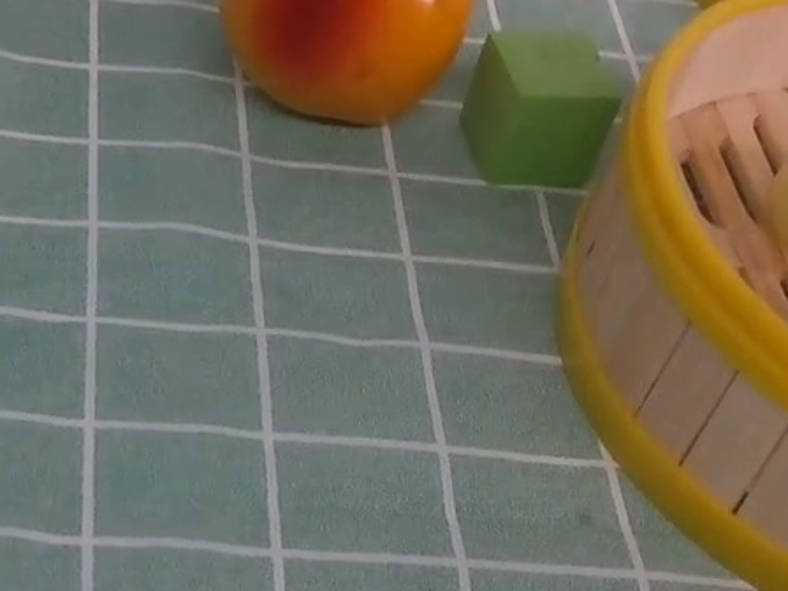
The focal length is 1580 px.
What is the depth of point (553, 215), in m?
0.503
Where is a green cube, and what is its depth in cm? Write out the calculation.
Pixel: (544, 101)
Opposite edges: (537, 186), (546, 29)
Apparent size = sqrt((546 - 537)^2 + (186 - 29)^2) = 157 px
True size ≈ 4.9 cm
Distance = focal length * true size / apparent size = 1580 * 4.9 / 157 = 49.3 cm
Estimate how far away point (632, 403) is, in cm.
42.9
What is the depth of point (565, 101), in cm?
48.8
